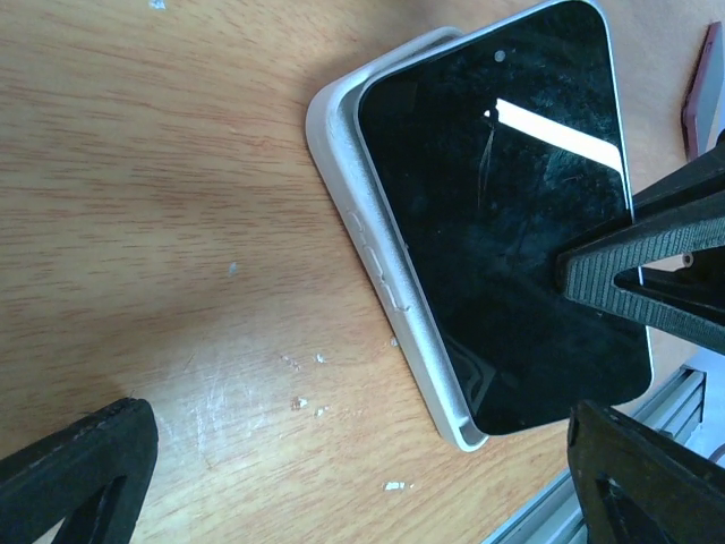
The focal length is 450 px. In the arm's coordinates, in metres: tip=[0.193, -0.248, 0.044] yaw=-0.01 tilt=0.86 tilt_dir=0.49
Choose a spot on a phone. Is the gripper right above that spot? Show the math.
Phone: at (489, 135)
Where the gripper would land: (265, 383)
Gap right in the picture: about 0.049 m
Gap up in the picture: about 0.069 m
Picture right, in the arm's axes = (cos(yaw), sin(yaw)) = (cos(-0.01), sin(-0.01)) = (1.000, -0.010)
Picture up, in the arm's axes = (-sin(yaw), cos(yaw)) = (0.010, 1.000)
Move = gap right * picture right + gap up * picture up = 0.049 * (1.000, -0.010) + 0.069 * (0.010, 1.000) = (0.050, 0.069) m
Goal = tip + move = (0.193, -0.248) + (0.050, 0.069) = (0.243, -0.179) m
Distance to move = sqrt(0.050^2 + 0.069^2) = 0.085 m
Lined up (within 0.02 m)? 0.085 >= 0.02, so no
